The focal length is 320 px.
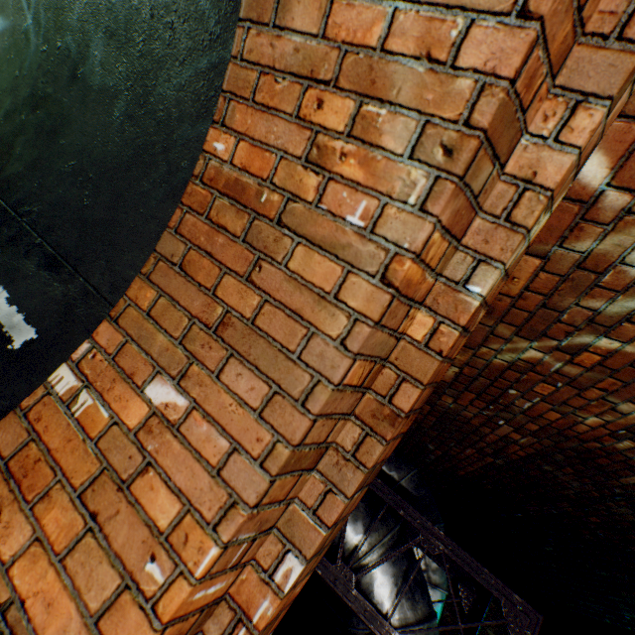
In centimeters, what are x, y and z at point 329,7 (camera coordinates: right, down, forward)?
(3, -67, 69)

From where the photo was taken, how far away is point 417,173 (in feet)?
2.12

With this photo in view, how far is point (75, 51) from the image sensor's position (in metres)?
2.41

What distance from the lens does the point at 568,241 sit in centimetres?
143

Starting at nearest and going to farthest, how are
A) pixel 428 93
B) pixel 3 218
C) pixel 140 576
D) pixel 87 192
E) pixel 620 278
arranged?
pixel 428 93
pixel 140 576
pixel 620 278
pixel 87 192
pixel 3 218

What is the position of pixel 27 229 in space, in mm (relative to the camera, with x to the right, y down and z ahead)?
(-2114, -640, 2312)

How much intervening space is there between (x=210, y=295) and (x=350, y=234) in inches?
16.3

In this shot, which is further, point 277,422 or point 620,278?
point 620,278

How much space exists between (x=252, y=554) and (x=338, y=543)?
1.66 m

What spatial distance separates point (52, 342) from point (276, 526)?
1733mm

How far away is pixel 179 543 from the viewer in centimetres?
68

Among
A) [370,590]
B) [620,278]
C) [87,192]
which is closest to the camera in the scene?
[620,278]

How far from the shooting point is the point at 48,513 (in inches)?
29.5

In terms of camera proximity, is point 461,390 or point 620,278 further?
point 461,390

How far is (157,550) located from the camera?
685 mm

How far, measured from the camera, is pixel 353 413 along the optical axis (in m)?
0.95

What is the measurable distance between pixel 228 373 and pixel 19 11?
419 cm

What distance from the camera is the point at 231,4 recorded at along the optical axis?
159 centimetres

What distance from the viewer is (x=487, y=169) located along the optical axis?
0.71 m

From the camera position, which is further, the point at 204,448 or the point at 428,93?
the point at 204,448

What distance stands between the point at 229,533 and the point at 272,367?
14.1 inches

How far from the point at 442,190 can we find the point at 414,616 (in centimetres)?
253

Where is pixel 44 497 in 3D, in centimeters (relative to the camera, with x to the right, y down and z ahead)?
(-66, 43, 77)
